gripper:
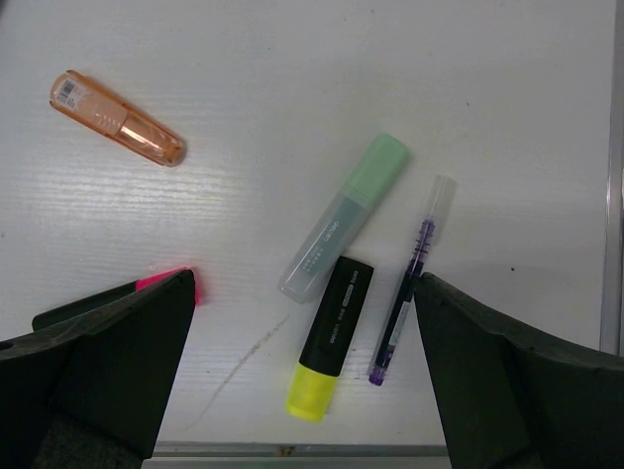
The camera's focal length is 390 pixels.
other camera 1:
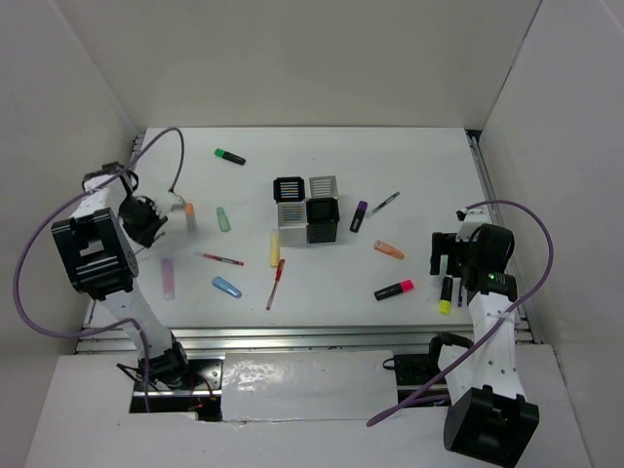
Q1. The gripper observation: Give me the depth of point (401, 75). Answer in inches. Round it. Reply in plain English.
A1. The depth is 10 inches.

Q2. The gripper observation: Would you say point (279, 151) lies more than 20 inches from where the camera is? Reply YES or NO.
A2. NO

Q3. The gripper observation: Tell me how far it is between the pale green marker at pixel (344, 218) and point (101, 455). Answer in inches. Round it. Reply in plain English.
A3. That's roughly 7 inches.

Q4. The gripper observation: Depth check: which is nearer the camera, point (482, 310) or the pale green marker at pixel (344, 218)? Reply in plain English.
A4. The nearer one is point (482, 310).

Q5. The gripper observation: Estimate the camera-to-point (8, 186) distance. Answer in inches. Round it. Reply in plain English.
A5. I'd say 10 inches.

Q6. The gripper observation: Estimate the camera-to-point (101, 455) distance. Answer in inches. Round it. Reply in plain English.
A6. Around 4 inches.

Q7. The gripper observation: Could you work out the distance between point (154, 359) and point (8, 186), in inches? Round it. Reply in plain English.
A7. approx 9 inches

